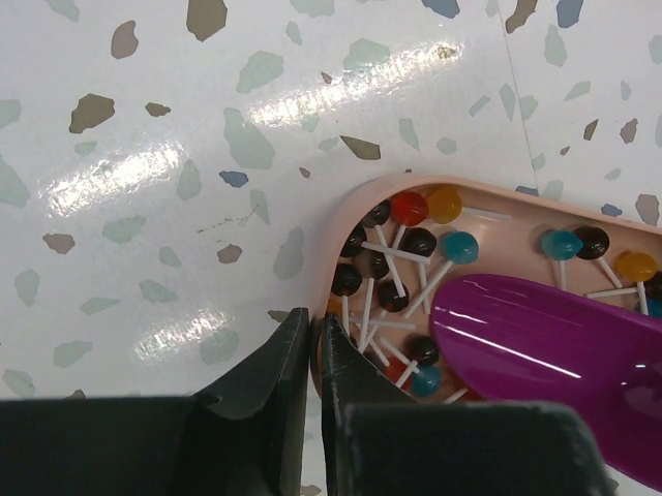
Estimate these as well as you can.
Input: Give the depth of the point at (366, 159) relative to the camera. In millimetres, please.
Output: Around 170 millimeters.
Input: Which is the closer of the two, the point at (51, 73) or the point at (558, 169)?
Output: The point at (51, 73).
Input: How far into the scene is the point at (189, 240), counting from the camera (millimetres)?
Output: Around 166 millimeters.
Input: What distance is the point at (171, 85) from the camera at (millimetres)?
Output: Around 152 millimeters.
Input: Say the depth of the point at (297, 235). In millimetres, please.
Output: Around 173 millimeters.
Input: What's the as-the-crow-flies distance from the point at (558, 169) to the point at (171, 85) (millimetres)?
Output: Around 170 millimeters.
